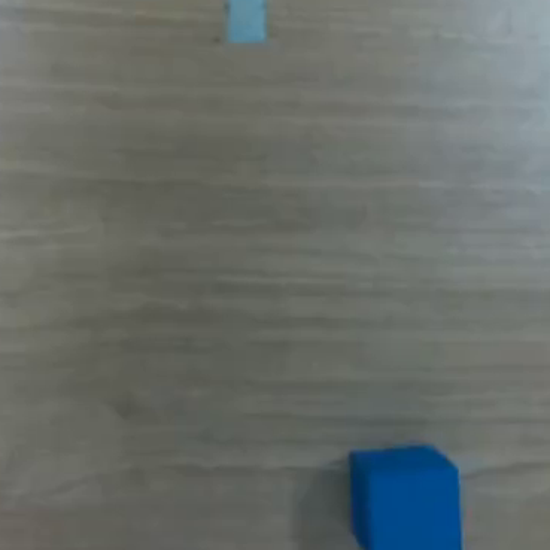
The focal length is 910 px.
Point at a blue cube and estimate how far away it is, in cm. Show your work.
Pixel: (406, 489)
Edge pixels: (352, 508), (460, 501)
Size in the image = √((460 - 352)² + (508 - 501)²) = 108 px
True size ≈ 3.1 cm
Depth = focal length · true size / size in the image = 910 · 3.1 / 108 = 26.1 cm
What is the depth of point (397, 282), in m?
0.269
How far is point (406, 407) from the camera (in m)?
0.272
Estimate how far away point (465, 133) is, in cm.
26.8
